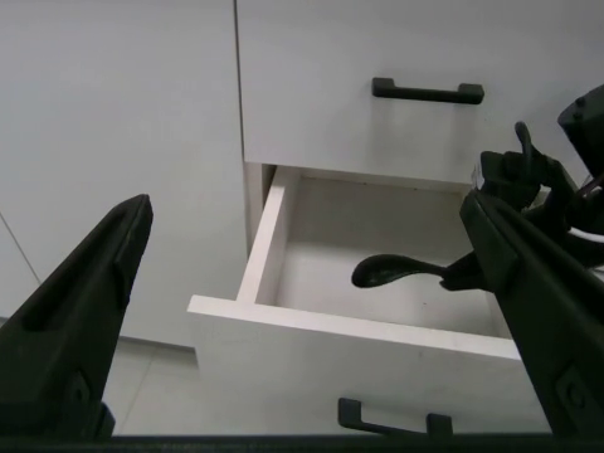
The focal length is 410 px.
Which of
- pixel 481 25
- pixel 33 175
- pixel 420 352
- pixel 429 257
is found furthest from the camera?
pixel 429 257

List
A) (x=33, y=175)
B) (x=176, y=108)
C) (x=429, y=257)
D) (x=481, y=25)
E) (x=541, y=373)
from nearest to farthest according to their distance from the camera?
(x=541, y=373) < (x=481, y=25) < (x=176, y=108) < (x=33, y=175) < (x=429, y=257)

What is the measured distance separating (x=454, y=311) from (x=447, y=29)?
0.34 metres

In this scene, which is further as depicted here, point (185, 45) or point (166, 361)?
point (166, 361)

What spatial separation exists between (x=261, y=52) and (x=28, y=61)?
0.838 ft

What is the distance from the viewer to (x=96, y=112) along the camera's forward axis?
0.46 m

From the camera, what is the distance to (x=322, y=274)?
0.58 meters

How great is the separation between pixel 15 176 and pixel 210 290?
307 mm

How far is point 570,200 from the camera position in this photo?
12.03 inches

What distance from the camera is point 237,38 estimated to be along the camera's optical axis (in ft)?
1.30

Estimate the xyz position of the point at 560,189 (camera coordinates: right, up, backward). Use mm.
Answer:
(187, 27, -311)

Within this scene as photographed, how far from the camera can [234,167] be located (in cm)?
48.5

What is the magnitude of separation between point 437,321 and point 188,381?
493mm

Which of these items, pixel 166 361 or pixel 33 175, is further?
pixel 166 361

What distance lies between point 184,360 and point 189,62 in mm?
595

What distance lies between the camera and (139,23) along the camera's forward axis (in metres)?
0.39

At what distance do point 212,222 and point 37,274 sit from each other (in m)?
0.35

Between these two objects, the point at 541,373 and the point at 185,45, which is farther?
the point at 185,45

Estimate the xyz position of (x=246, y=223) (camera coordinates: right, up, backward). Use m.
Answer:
(-0.074, 0.004, -0.538)

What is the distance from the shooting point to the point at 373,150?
0.45m

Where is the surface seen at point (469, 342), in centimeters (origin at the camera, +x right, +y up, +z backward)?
(12.7, -8.8, -32.1)

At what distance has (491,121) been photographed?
1.388 feet

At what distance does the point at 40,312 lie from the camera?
0.08 metres
